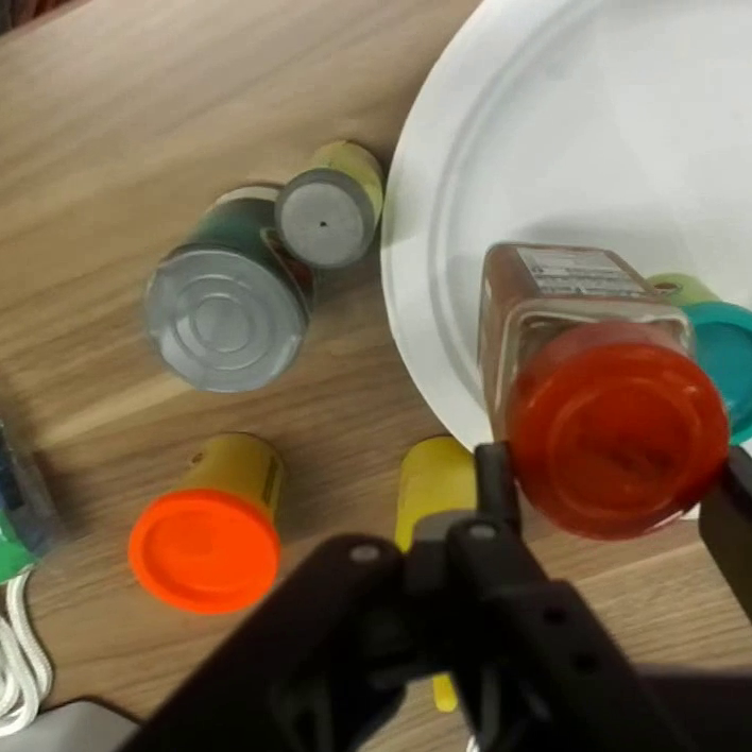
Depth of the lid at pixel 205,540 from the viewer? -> 27.2cm.
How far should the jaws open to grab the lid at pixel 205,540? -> 5.1cm.
